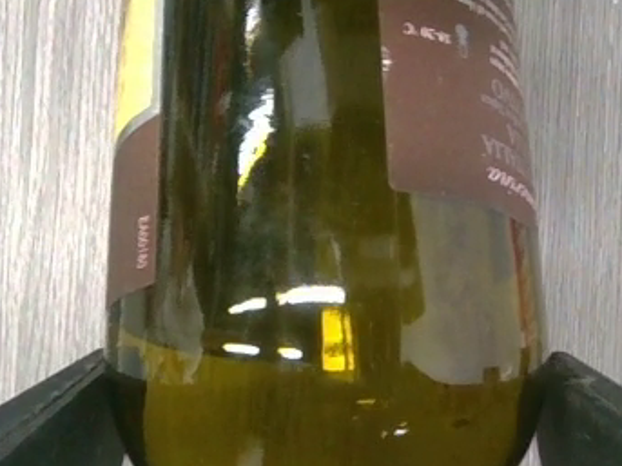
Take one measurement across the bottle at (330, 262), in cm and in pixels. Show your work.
Physical size ~ 6.7 cm
Edges: (109, 262), (537, 262)
Size in the image = 537 - 109 = 428 px
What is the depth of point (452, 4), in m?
0.12
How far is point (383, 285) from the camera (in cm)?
10.6
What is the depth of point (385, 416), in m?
0.10
